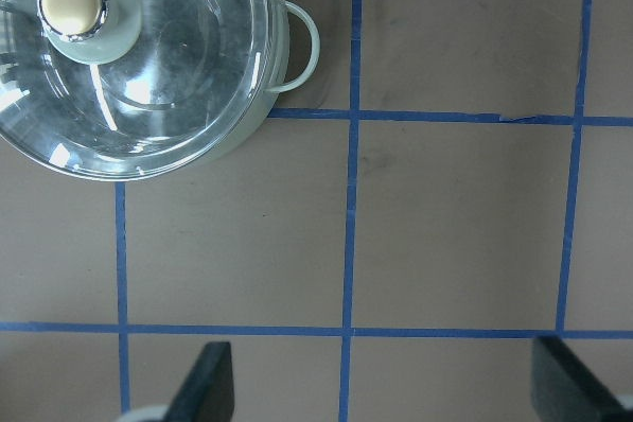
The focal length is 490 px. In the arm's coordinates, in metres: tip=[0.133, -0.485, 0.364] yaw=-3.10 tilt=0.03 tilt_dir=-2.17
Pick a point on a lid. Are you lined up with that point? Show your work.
Lid: pixel (135, 16)
Where the gripper would land: (348, 198)
Offset right in the picture: about -0.149 m
Offset up in the picture: about 0.152 m
Picture right, in the arm's axes = (cos(yaw), sin(yaw)) = (cos(-3.10), sin(-3.10)) = (-0.999, -0.042)
Picture up, in the arm's axes = (-sin(yaw), cos(yaw)) = (0.042, -0.999)
Move = offset right * picture right + offset up * picture up = -0.149 * (-0.999, -0.042) + 0.152 * (0.042, -0.999) = (0.155, -0.146) m
Target = tip + move = (0.133, -0.485) + (0.155, -0.146) = (0.288, -0.631) m
Distance to move = sqrt(0.155^2 + (-0.146)^2) = 0.213 m
Lined up (within 0.02 m)? 0.213 >= 0.02, so no
